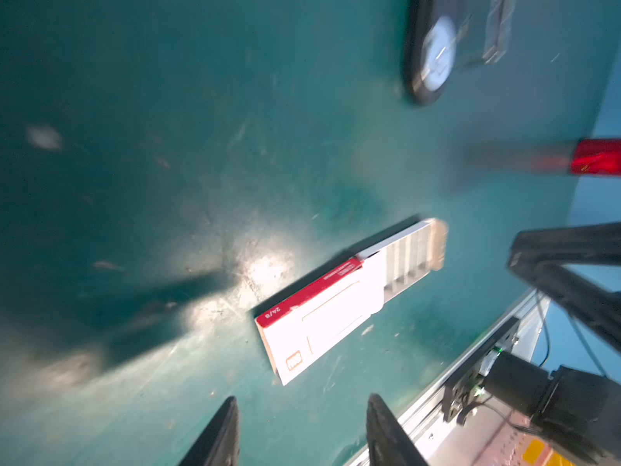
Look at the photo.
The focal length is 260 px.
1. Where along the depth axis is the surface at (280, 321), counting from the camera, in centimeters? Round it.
13 centimeters
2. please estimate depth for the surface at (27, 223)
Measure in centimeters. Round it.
8 centimeters
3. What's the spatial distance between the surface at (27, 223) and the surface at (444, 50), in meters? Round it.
0.20 meters
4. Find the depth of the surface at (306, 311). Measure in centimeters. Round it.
14 centimeters
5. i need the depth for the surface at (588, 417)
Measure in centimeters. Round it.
27 centimeters
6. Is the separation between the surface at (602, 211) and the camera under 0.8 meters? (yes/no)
Yes
